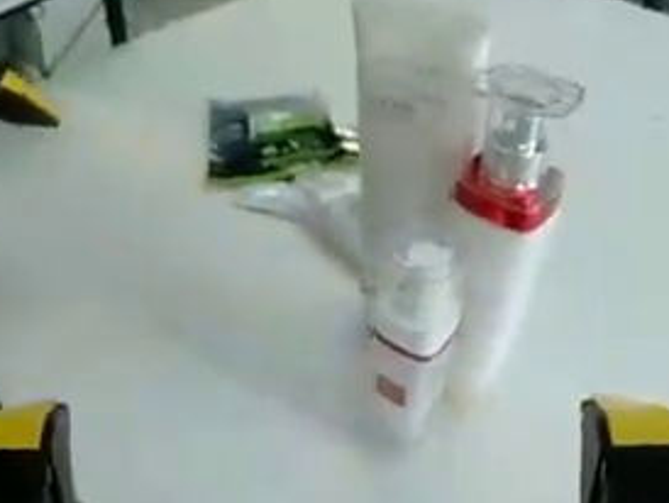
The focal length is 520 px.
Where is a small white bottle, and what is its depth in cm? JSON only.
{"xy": [413, 311], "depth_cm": 17.5}
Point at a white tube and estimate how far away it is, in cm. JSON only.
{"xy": [418, 50], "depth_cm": 19.6}
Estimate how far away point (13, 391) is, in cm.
24.8
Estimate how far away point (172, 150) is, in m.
0.466
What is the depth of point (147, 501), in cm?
20.3
